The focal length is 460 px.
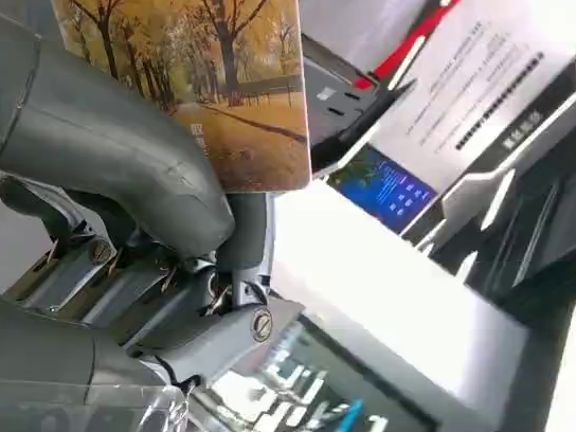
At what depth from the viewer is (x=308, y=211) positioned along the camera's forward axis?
3.743 metres

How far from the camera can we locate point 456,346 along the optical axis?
3466mm

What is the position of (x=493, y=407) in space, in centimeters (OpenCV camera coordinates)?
(141.2, 132.8, 328.1)

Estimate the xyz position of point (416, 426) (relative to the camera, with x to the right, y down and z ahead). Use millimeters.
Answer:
(1008, 1670, 3691)

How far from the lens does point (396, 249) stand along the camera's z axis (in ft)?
12.441

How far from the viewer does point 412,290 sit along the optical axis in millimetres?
3624

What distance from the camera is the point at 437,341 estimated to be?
3.442 metres

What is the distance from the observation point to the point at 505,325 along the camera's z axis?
369.3 cm

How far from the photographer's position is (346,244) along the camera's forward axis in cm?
368.2

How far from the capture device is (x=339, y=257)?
11.781ft

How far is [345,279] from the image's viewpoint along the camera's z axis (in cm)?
350.6

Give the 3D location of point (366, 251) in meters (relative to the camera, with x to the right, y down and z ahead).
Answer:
(0.607, 0.283, 3.699)
